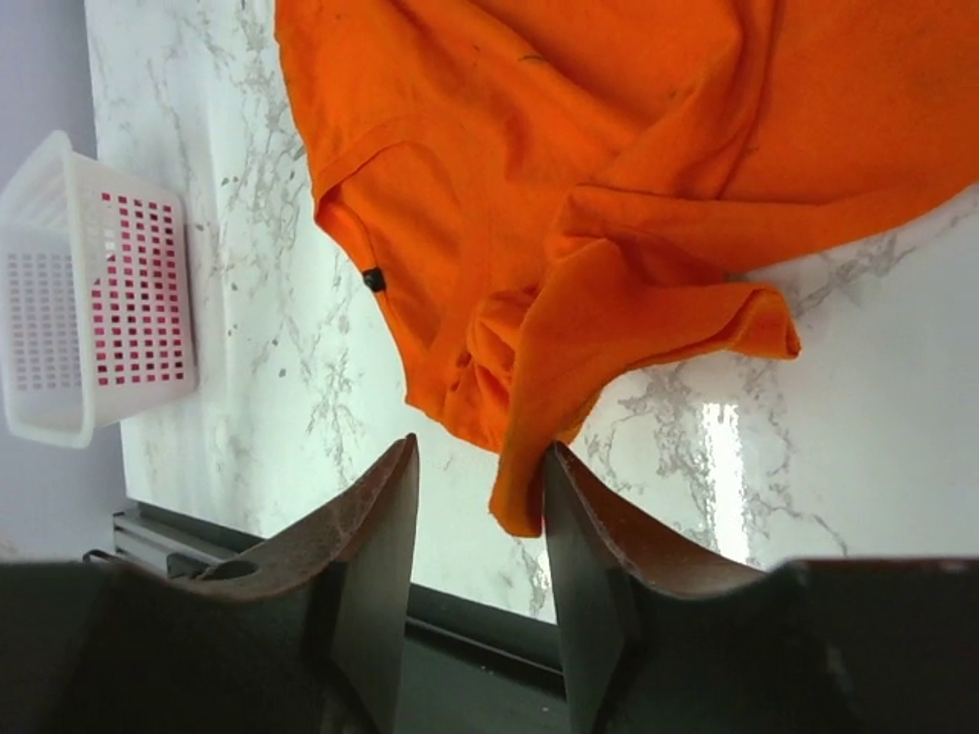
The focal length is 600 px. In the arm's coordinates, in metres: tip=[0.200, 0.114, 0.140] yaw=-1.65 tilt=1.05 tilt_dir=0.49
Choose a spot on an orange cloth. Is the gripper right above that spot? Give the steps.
Orange cloth: at (556, 172)
Going straight down, the gripper lands at: (698, 406)
Offset right in the image ≈ -0.068 m
Offset up in the image ≈ 0.106 m
Image right, in the arm's axes = (cos(yaw), sin(yaw)) = (cos(-1.65), sin(-1.65)) = (-0.079, -0.997)
Image up, in the arm's axes = (-sin(yaw), cos(yaw)) = (0.997, -0.079)
Move = offset right · image right + offset up · image up = -0.068 · (-0.079, -0.997) + 0.106 · (0.997, -0.079) = (0.111, 0.059) m
Target = tip + move = (0.200, 0.114) + (0.111, 0.059) = (0.311, 0.173) m
Length of the move = √(0.111² + 0.059²) = 0.126 m
Lined up (within 0.02 m)? 0.126 ≥ 0.02, so no
